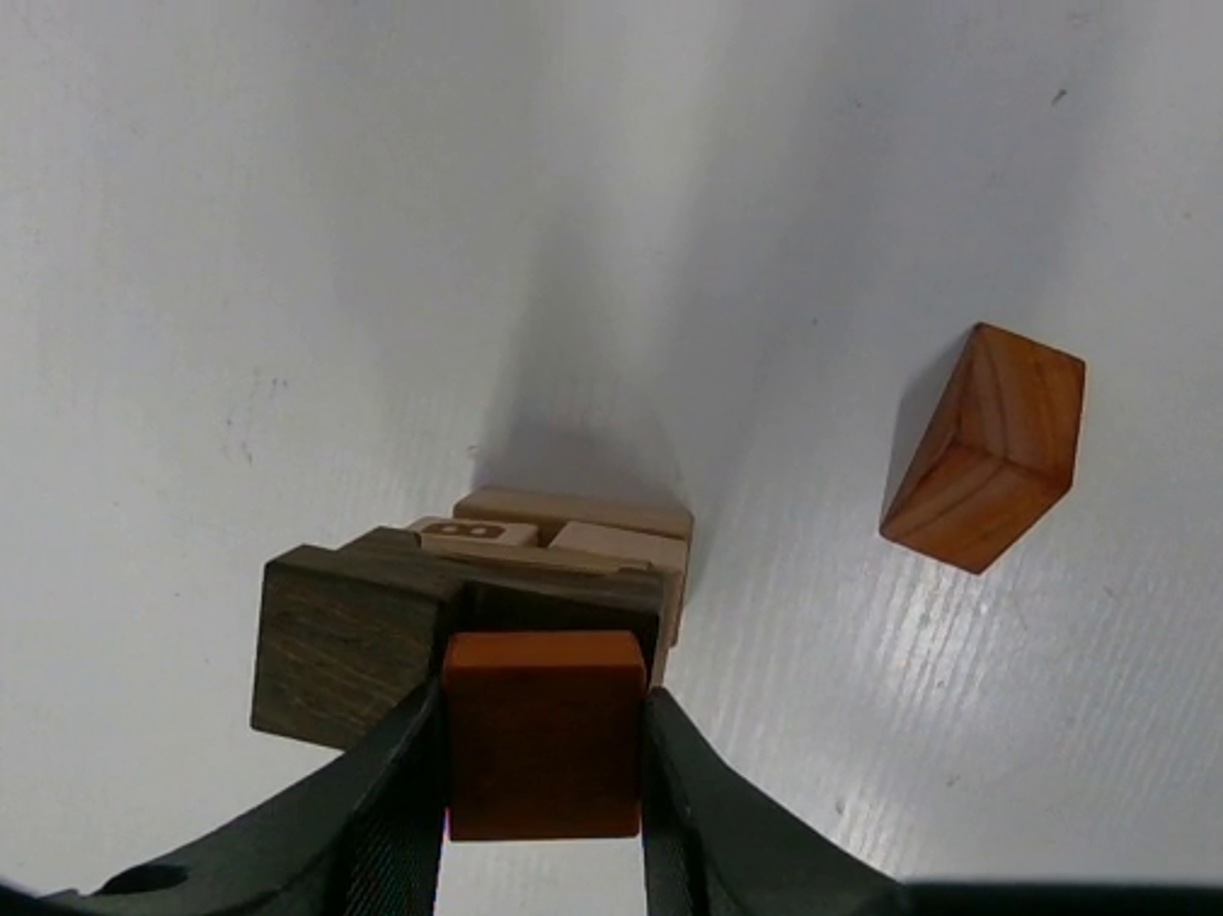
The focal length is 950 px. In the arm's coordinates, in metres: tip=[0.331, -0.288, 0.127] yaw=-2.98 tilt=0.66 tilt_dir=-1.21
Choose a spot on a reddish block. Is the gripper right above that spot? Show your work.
Reddish block: at (543, 771)
Going straight down, the gripper lands at: (545, 700)
Gap right in the picture ≈ 0.002 m
Gap up in the picture ≈ -0.007 m
Picture right, in the arm's axes = (cos(yaw), sin(yaw)) = (cos(-2.98), sin(-2.98)) = (-0.987, -0.161)
Picture up, in the arm's axes = (-sin(yaw), cos(yaw)) = (0.161, -0.987)
Move = gap right × picture right + gap up × picture up = 0.002 × (-0.987, -0.161) + (-0.007) × (0.161, -0.987) = (-0.003, 0.007) m
Target = tip + move = (0.331, -0.288) + (-0.003, 0.007) = (0.328, -0.281) m
Length of the move = √((-0.003)² + 0.007²) = 0.008 m
Lined up (within 0.02 m)? 0.008 < 0.02, so yes
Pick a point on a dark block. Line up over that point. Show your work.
Dark block: at (332, 650)
Going straight down, the gripper lands at: (545, 700)
Gap right in the picture ≈ -0.035 m
Gap up in the picture ≈ 0.006 m
Picture right, in the arm's axes = (cos(yaw), sin(yaw)) = (cos(-2.98), sin(-2.98)) = (-0.987, -0.161)
Picture up, in the arm's axes = (-sin(yaw), cos(yaw)) = (0.161, -0.987)
Move = gap right × picture right + gap up × picture up = -0.035 × (-0.987, -0.161) + 0.006 × (0.161, -0.987) = (0.036, 0.000) m
Target = tip + move = (0.331, -0.288) + (0.036, 0.000) = (0.367, -0.288) m
Length of the move = √(0.036² + 0.000²) = 0.036 m
Lined up before the move (within 0.02 m)? 0.036 ≥ 0.02, so no
